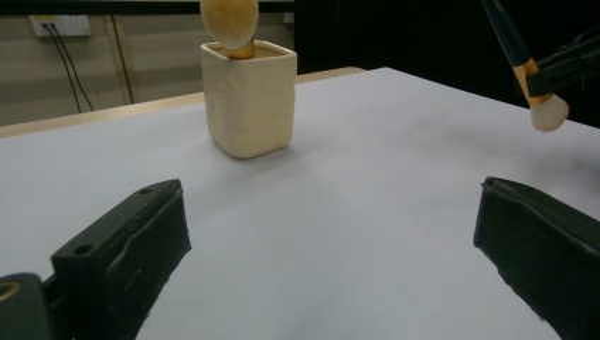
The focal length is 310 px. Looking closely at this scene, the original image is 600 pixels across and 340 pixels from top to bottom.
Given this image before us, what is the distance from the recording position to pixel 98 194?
27.2 cm

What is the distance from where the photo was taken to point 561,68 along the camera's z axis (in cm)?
27.7

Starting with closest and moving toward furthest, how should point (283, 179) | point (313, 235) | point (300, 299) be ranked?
point (300, 299) < point (313, 235) < point (283, 179)

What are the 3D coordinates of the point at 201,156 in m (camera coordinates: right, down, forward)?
(-0.109, -0.015, 0.340)

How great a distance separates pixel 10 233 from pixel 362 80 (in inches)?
22.95

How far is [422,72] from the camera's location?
1201mm

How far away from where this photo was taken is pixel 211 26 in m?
0.23

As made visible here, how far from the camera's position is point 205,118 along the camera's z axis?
42.5 centimetres

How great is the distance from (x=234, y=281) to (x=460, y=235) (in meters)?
0.19

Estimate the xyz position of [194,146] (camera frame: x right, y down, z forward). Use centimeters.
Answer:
(-12.3, -2.7, 35.7)

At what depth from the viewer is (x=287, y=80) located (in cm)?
31.6

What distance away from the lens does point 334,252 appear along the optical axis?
0.24m

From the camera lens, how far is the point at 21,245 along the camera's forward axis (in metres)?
0.22

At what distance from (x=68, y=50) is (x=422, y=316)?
57.32 inches

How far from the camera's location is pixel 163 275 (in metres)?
0.08

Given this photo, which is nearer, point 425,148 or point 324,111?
point 425,148

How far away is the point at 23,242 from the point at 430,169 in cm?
37.9

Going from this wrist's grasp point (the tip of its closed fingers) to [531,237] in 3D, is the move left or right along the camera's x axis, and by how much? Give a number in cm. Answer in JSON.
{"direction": "right", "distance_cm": 4.3}

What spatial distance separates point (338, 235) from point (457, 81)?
3.448 feet

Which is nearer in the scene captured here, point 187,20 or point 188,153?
point 188,153

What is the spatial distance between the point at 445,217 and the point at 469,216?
2.5 centimetres

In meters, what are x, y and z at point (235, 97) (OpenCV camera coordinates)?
(-0.062, -0.069, 0.292)

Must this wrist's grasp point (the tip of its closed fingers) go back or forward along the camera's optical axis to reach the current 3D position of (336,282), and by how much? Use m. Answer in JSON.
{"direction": "forward", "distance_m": 0.099}

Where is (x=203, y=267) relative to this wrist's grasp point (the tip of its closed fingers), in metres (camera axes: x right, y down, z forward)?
(-0.078, 0.061, 0.102)

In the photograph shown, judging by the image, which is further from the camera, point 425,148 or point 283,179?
point 425,148

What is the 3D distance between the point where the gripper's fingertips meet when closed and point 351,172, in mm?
227

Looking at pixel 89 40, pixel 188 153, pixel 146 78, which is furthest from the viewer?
pixel 146 78
